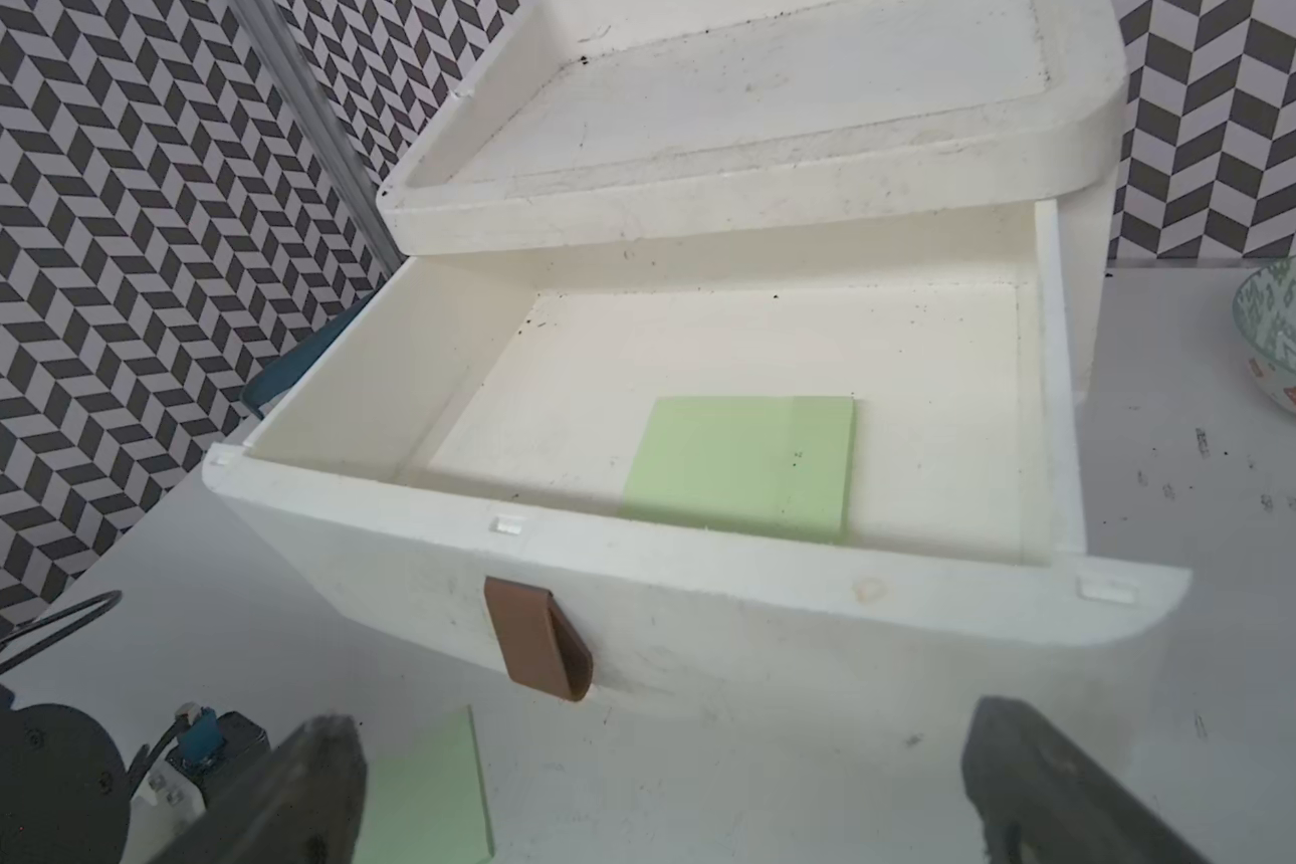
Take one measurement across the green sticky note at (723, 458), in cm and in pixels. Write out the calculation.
Actual span ≈ 7.5 cm
Endpoints: (638, 450), (849, 470)
Apparent span = √((849 − 638)² + (470 − 450)²) = 212 px
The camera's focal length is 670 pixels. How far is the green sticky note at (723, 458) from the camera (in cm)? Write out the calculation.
Distance from the camera = focal length × actual span / apparent span = 670 × 7.5 / 212 = 23.7 cm
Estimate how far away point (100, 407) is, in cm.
64.4
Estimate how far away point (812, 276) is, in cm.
29.3
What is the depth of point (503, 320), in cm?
34.6
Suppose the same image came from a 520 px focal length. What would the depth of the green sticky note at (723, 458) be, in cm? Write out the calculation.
Distance from the camera = focal length × actual span / apparent span = 520 × 7.5 / 212 = 18.4 cm
